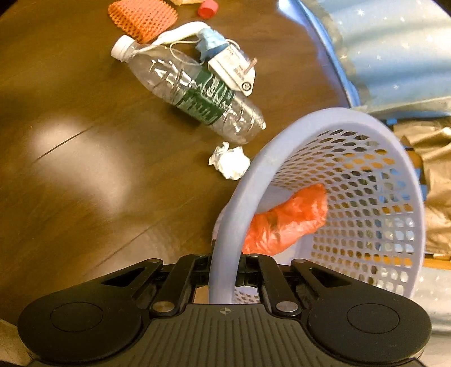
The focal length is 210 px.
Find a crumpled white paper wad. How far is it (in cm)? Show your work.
Pixel: (230, 163)
Edge pixels: (220, 173), (241, 146)
Apparent size = √((241 − 220)² + (173 − 146)²) = 34 px
Actual size ≈ 4.5 cm
Distance = focal length × actual size / apparent size = 210 × 4.5 / 34 = 27.8 cm
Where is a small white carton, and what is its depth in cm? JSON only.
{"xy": [234, 70], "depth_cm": 22.6}
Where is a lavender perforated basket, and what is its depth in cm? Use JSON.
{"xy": [366, 197], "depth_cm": 18.8}
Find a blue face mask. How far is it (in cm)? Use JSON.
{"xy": [209, 42], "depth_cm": 24.4}
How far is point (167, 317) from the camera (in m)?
0.051
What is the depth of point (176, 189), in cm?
24.3
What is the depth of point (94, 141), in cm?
18.6
